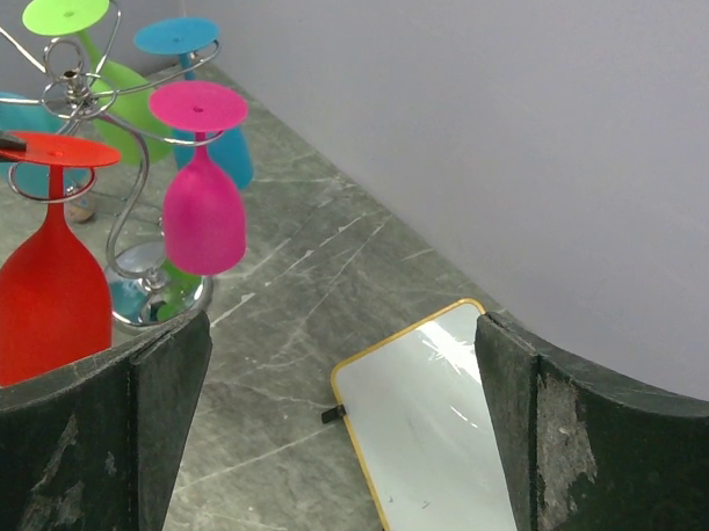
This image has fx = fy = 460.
can see the rack:
True.
